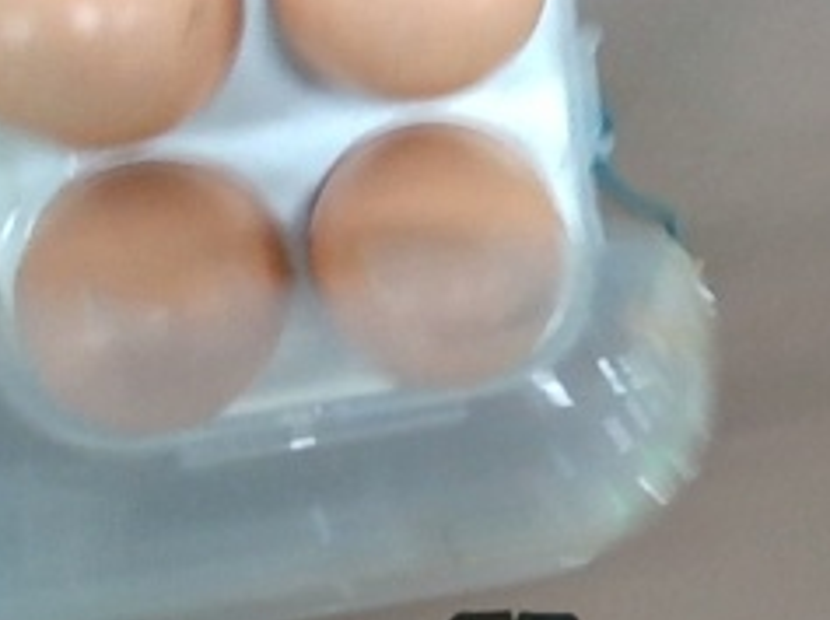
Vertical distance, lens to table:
258 millimeters
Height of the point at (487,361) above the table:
56 millimeters
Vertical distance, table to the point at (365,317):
56 millimeters
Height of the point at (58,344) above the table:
54 millimeters
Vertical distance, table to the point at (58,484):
46 millimeters
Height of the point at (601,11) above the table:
0 millimeters
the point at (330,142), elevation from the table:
38 millimeters
